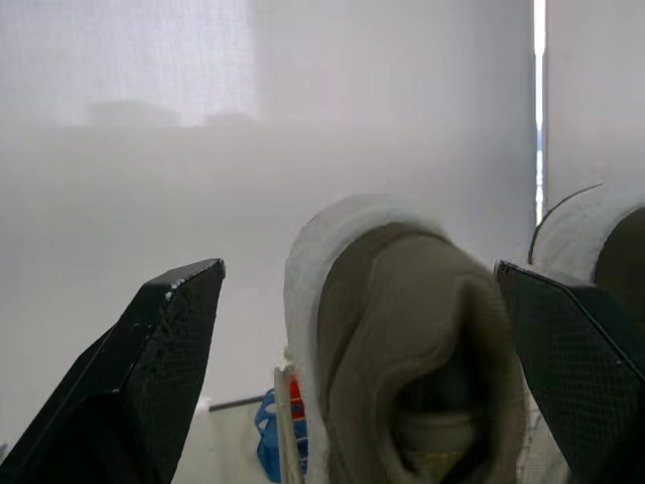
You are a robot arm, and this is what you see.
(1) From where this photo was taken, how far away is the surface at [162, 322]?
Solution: 6.7 centimetres.
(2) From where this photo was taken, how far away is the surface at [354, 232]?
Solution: 16.0 centimetres.
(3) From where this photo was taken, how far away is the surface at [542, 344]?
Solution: 8.1 centimetres.
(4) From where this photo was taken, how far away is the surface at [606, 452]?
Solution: 6.3 centimetres.
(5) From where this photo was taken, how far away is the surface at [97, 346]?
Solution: 6.3 centimetres.
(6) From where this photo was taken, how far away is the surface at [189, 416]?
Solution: 7.7 centimetres.
